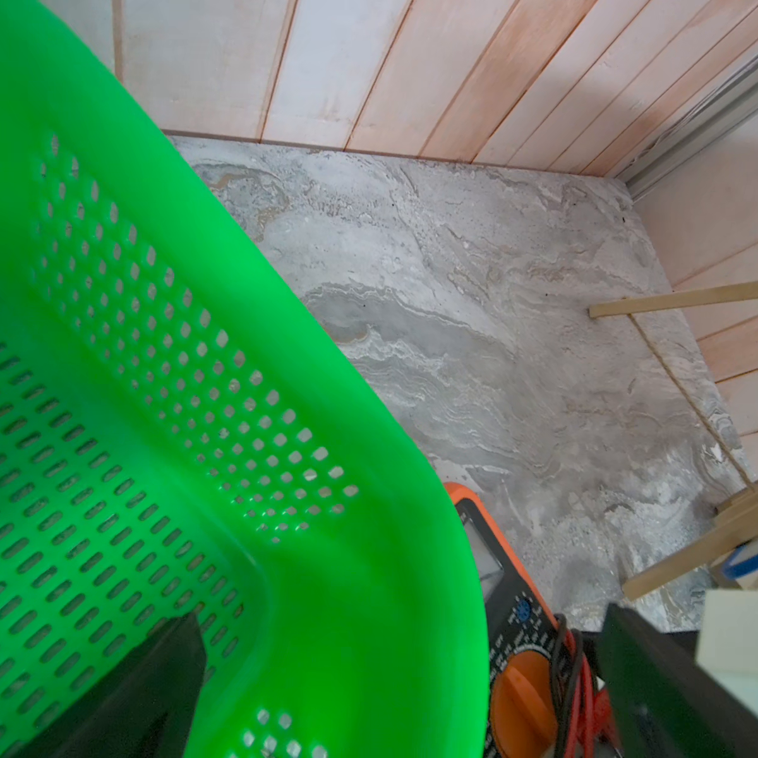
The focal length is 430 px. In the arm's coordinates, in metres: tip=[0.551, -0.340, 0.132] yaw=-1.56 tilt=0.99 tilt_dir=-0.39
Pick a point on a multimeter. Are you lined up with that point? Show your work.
Multimeter: pixel (523, 651)
Going straight down, the gripper lands at: (272, 609)
Error right in the image ≈ 0.127 m
Error up in the image ≈ -0.021 m
Image right, in the arm's axes = (cos(yaw), sin(yaw)) = (cos(-1.56), sin(-1.56)) = (0.011, -1.000)
Image up, in the arm's axes = (-sin(yaw), cos(yaw)) = (1.000, 0.011)
Move = error right * image right + error up * image up = 0.127 * (0.011, -1.000) + (-0.021) * (1.000, 0.011) = (-0.020, -0.127) m
Goal = tip + move = (0.551, -0.340) + (-0.020, -0.127) = (0.531, -0.467) m
Length of the move = sqrt((-0.020)^2 + (-0.127)^2) = 0.129 m
Lined up (within 0.02 m)? 0.129 >= 0.02, so no
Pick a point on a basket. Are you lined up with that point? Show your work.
Basket: pixel (102, 446)
Going straight down, the gripper lands at: (272, 609)
Error right in the image ≈ -0.072 m
Error up in the image ≈ 0.055 m
Image right, in the arm's axes = (cos(yaw), sin(yaw)) = (cos(-1.56), sin(-1.56)) = (0.011, -1.000)
Image up, in the arm's axes = (-sin(yaw), cos(yaw)) = (1.000, 0.011)
Move = error right * image right + error up * image up = -0.072 * (0.011, -1.000) + 0.055 * (1.000, 0.011) = (0.054, 0.073) m
Goal = tip + move = (0.551, -0.340) + (0.054, 0.073) = (0.605, -0.267) m
Length of the move = sqrt(0.054^2 + 0.073^2) = 0.091 m
Lined up (within 0.02 m)? 0.091 >= 0.02, so no
